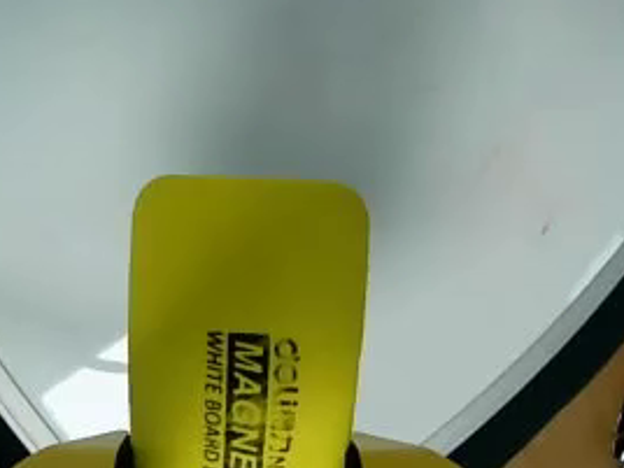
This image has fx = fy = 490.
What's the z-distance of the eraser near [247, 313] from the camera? 3.7 inches
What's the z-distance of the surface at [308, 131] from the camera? 8.7 inches
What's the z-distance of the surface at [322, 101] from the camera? 8.8 inches
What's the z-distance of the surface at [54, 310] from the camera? 7.7 inches
